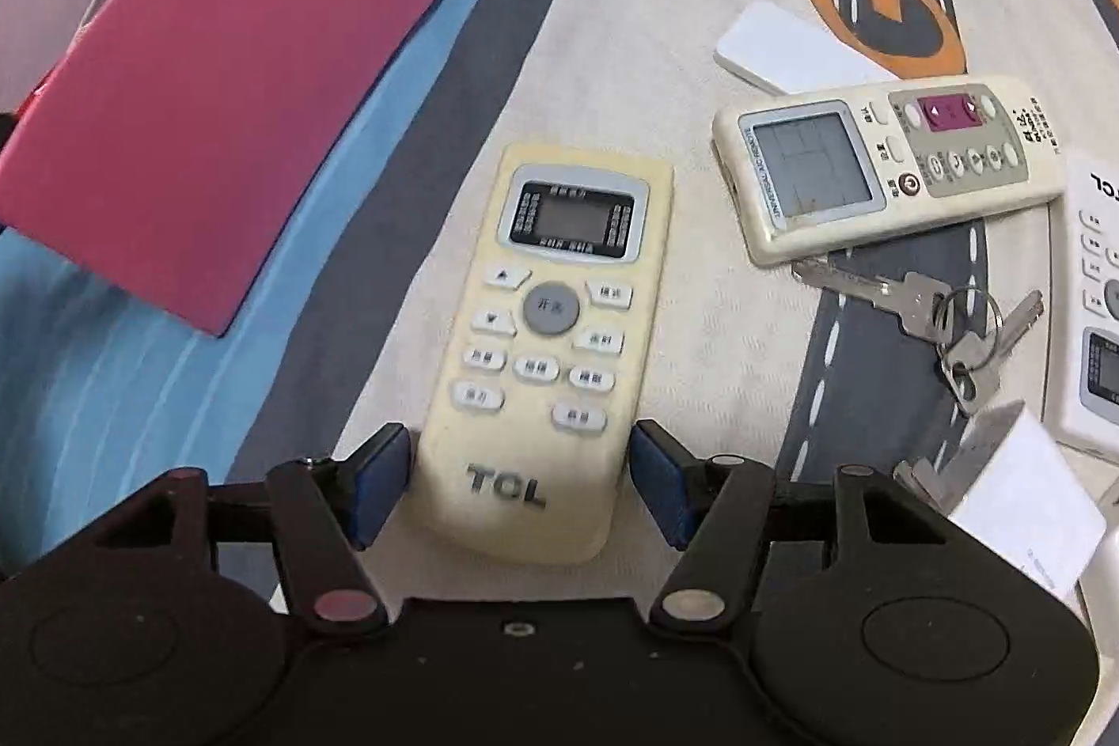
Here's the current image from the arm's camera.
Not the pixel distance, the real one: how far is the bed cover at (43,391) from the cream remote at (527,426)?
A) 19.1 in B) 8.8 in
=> B)
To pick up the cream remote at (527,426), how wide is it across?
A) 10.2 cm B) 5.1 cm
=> B)
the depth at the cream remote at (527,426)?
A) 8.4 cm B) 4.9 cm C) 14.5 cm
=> C)
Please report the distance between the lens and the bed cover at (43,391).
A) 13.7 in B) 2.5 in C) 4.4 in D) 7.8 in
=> D)
